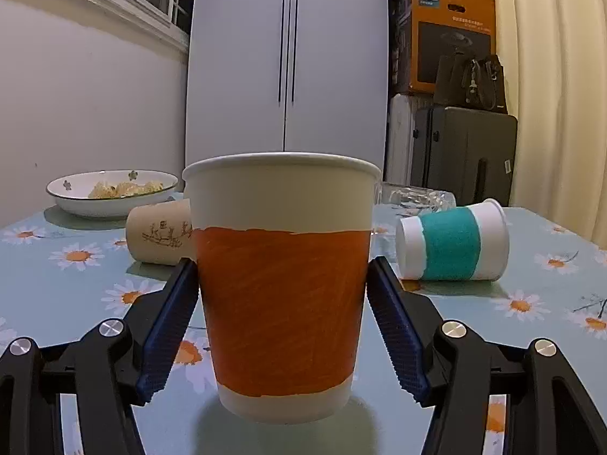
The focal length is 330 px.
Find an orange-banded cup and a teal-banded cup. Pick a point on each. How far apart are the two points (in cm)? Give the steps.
Orange-banded cup: pixel (282, 224), depth ≈ 9.4 cm
Teal-banded cup: pixel (465, 242), depth ≈ 23.7 cm
Offset in the image plane ≈ 14.9 cm
Depth offset = 23.7 - 9.4 = 14.3 cm
Distance = √(offset in the image plane² + depth offset²) = √(14.9² + 14.3²) = 20.7 cm
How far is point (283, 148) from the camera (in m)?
1.62
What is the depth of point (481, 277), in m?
0.24
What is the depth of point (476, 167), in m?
1.09
